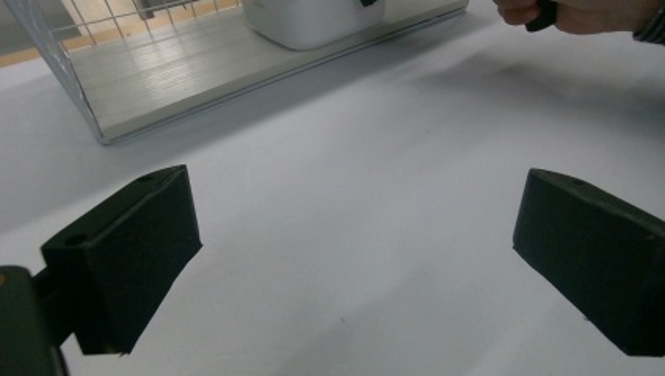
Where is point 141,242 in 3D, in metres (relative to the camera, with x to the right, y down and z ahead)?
(-0.041, 0.011, 0.072)

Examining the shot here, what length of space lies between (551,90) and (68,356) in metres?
0.351

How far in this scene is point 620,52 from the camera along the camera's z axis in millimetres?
315

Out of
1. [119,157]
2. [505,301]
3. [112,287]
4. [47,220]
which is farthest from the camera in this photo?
[119,157]

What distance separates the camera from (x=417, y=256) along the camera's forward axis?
17.4 cm

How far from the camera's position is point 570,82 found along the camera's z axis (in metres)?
0.283

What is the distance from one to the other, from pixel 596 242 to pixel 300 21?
27.4 cm

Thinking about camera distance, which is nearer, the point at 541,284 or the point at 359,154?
the point at 541,284

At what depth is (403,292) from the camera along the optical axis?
16.0 centimetres

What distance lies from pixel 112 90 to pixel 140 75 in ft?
0.083

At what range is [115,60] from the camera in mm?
304

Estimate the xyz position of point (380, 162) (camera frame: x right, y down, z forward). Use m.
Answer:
(0.031, -0.017, 0.222)

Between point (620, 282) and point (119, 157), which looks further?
point (119, 157)

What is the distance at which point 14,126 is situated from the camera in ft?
0.860

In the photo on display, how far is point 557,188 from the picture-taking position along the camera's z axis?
0.080 metres

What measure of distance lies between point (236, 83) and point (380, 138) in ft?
0.410

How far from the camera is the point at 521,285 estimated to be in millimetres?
161
